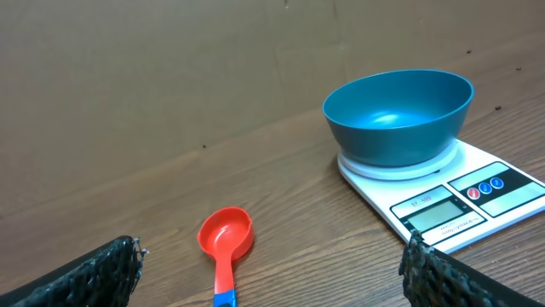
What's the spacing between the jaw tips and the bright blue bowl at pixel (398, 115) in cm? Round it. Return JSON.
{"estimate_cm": 37}
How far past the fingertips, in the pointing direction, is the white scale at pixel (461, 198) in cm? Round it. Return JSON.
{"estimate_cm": 16}
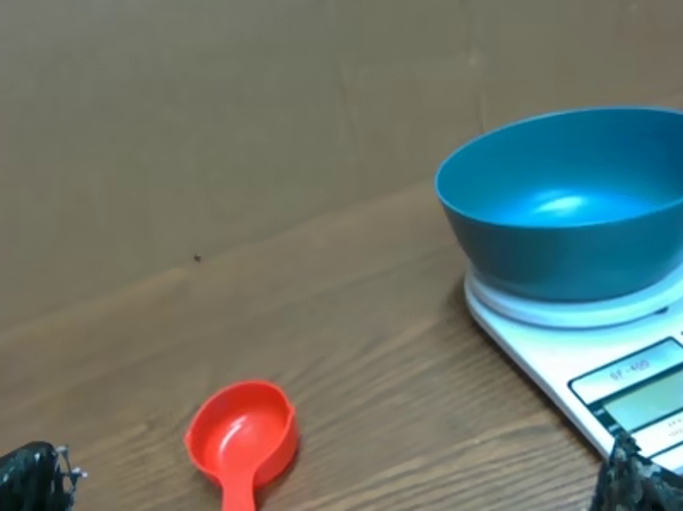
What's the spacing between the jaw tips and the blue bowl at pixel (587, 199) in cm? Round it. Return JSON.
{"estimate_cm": 37}
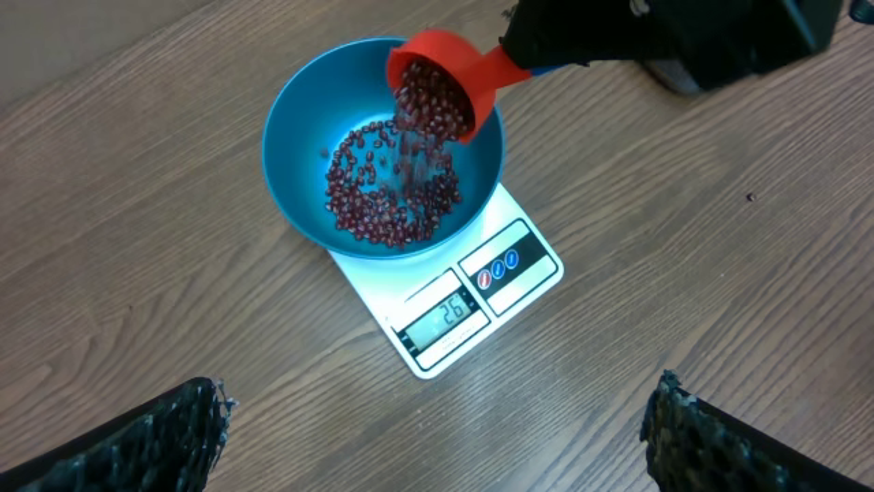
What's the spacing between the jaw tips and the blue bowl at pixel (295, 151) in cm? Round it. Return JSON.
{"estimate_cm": 29}
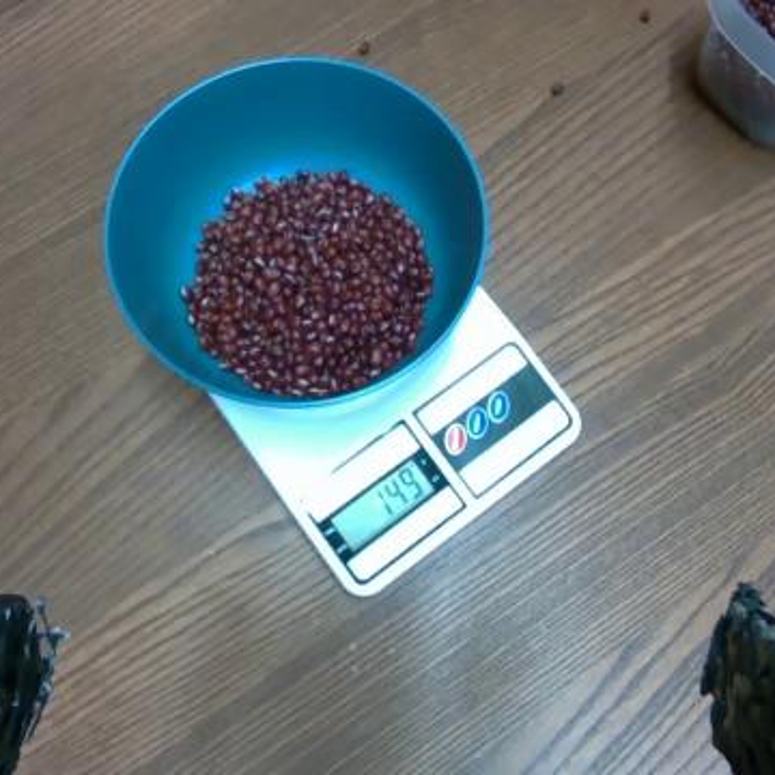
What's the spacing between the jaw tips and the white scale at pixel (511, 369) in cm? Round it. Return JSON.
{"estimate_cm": 29}
